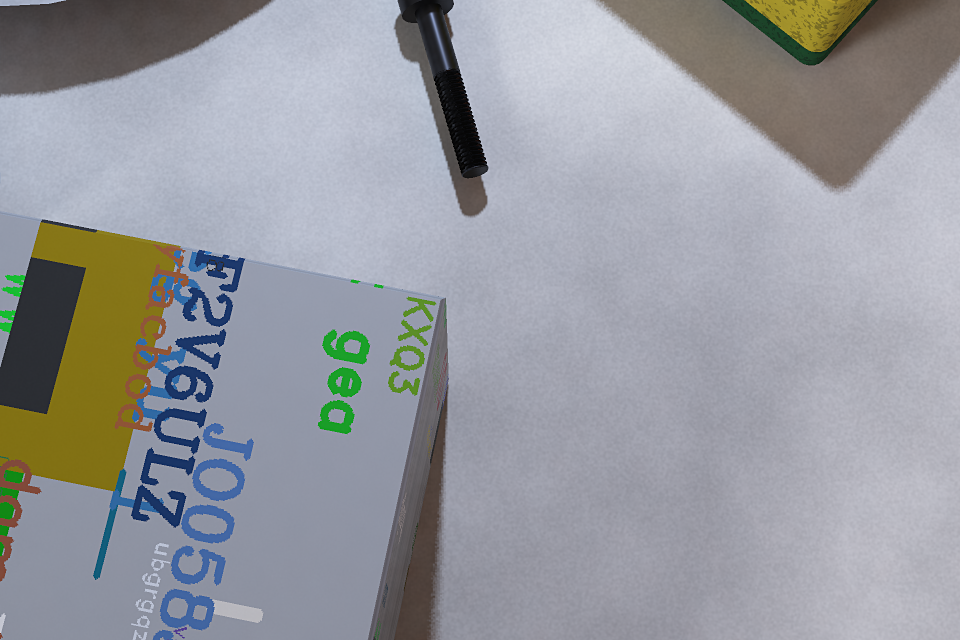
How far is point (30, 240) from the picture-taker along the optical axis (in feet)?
1.048

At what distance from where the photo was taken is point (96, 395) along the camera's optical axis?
312 millimetres

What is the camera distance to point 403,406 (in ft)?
1.024

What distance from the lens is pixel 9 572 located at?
30.4cm

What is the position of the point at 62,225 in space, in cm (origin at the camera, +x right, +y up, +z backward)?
(-7.2, 1.6, -32.0)

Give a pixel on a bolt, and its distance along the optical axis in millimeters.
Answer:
(448, 81), 386 millimeters

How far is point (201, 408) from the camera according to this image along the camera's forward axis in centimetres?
31.2

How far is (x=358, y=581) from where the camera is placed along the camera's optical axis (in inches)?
11.98

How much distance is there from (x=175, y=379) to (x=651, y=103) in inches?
5.17

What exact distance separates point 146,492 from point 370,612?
0.139ft

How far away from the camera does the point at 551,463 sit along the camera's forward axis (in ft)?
1.221

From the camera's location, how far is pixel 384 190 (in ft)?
1.271

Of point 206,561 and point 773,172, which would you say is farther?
point 773,172

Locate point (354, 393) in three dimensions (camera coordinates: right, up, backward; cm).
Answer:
(-2.1, -1.2, -31.3)

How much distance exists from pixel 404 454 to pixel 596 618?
0.243ft

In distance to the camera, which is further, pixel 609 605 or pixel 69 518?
pixel 609 605

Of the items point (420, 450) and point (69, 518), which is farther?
point (420, 450)

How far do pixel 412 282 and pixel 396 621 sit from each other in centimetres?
7.0
